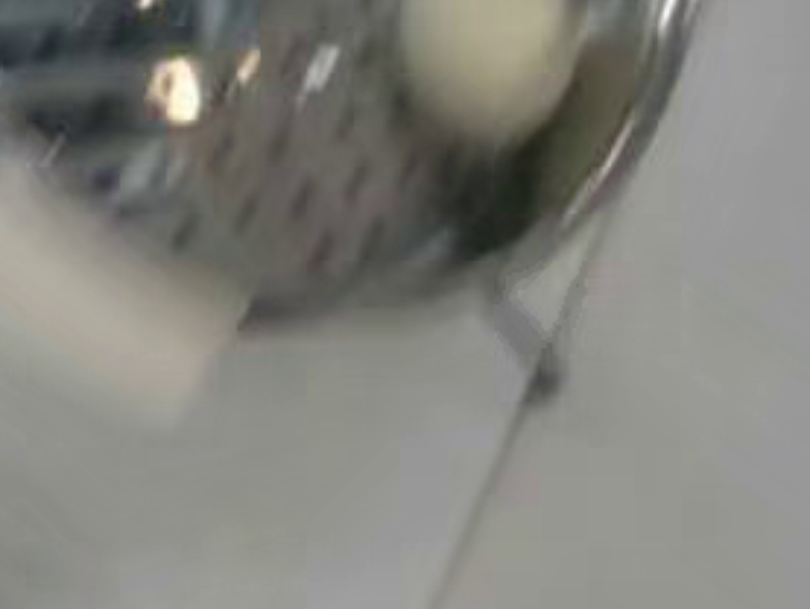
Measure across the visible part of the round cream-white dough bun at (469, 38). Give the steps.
Real size ≈ 7.1 cm
Edge pixels: (399, 38), (577, 38)
Size in pixels = 577 - 399 = 178 px
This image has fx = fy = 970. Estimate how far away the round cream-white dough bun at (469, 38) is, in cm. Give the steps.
Depth = focal length × real size / size in pixels = 970 × 7.1 / 178 = 38.7 cm
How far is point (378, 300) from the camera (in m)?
0.374
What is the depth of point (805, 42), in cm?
60.6
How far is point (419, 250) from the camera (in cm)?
38.7
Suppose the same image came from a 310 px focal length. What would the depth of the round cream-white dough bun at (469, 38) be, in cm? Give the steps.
Depth = focal length × real size / size in pixels = 310 × 7.1 / 178 = 12.4 cm
